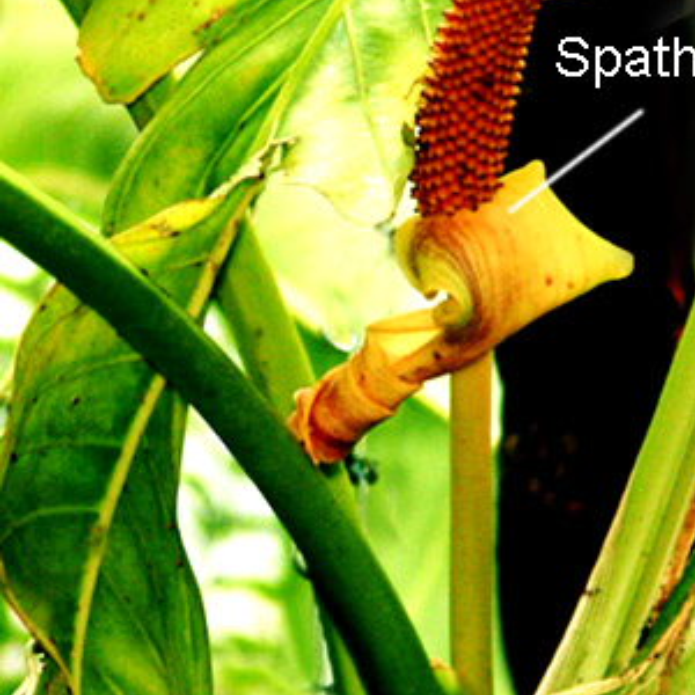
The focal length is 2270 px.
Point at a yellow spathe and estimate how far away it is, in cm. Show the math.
Location: (469, 309)
Endpoints: (297, 436), (568, 211)
Span in pixels = sqrt((568 - 297)^2 + (436 - 211)^2) = 352 px
Real span: about 9.5 cm
Depth = focal length * real span / span in pixels = 2270 * 9.5 / 352 = 61.3 cm
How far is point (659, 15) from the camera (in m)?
0.802
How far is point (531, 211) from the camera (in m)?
0.622
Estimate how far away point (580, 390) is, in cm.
81.7
